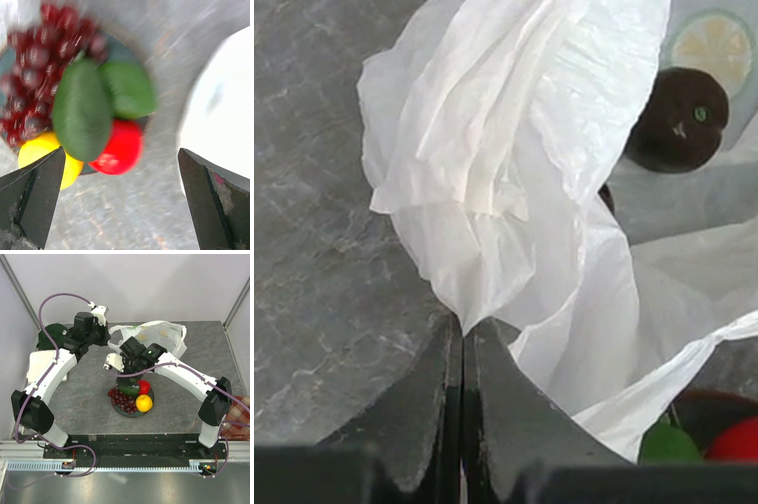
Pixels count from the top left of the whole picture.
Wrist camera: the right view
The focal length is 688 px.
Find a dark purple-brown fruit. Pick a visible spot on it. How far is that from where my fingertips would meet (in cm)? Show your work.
Where the fingertips would meet: pixel (464, 329), depth ≈ 14.9 cm
Dark purple-brown fruit: pixel (681, 120), depth ≈ 39.6 cm
Forward = object depth - fingertip depth = 39.6 - 14.9 = 24.7 cm
Right of the fingertips ≈ 12.3 cm
Down from the fingertips ≈ -9.0 cm
Straight-line distance = sqrt(forward^2 + right^2 + down^2) = sqrt(24.7^2 + 12.3^2 + (-9.0)^2) = 29.0 cm
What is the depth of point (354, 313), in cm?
40.2
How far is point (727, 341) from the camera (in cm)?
43.1
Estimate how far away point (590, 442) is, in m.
0.084
